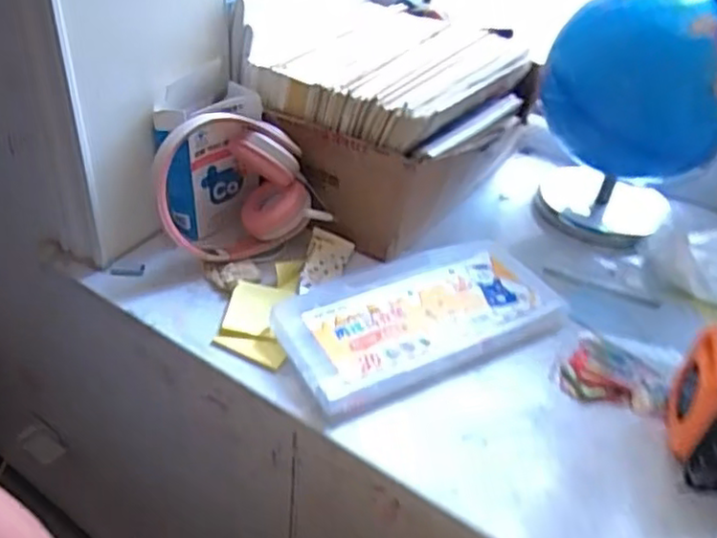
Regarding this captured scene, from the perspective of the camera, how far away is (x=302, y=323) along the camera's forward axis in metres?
0.664

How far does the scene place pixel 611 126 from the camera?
78.0 cm

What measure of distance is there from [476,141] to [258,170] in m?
0.236

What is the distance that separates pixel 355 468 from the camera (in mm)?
682

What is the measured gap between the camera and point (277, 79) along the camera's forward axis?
745mm

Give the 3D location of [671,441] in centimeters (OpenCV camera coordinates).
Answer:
(25.7, 14.5, 61.3)

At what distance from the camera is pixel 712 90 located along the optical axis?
27.59 inches

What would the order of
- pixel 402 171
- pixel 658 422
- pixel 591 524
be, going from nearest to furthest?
pixel 591 524
pixel 658 422
pixel 402 171

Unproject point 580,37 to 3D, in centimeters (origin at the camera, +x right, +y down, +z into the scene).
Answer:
(23.6, -25.3, 77.1)

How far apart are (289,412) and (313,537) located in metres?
0.263

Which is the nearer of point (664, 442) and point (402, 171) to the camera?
point (664, 442)

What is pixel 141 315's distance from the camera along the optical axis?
0.686m

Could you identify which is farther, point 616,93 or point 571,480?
point 616,93

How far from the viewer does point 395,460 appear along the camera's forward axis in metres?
0.584

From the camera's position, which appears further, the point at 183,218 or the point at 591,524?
the point at 183,218

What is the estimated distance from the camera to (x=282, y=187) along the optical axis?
29.52 inches

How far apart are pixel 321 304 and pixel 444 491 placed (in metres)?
0.210

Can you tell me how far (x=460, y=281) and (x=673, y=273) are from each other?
228 millimetres

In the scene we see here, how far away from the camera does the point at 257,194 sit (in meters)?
0.776

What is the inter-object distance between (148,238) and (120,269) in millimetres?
60

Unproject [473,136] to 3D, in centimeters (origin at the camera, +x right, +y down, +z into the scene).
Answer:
(11.8, -14.2, 73.8)

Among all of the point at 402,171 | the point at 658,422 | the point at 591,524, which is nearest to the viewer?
the point at 591,524

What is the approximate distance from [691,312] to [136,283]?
23.40 inches
